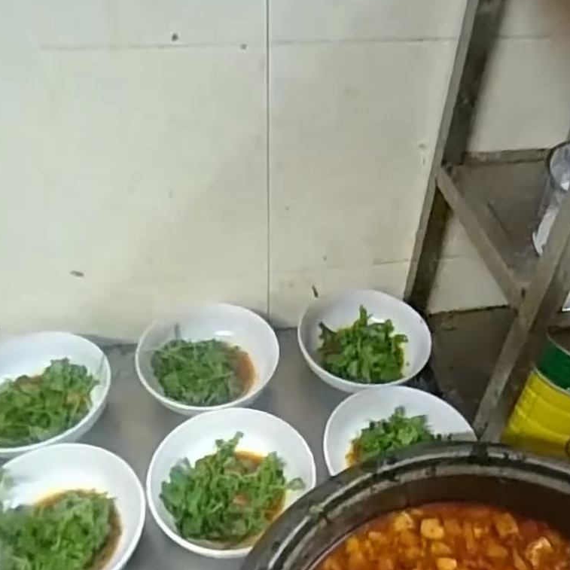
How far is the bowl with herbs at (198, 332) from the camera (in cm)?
80.5
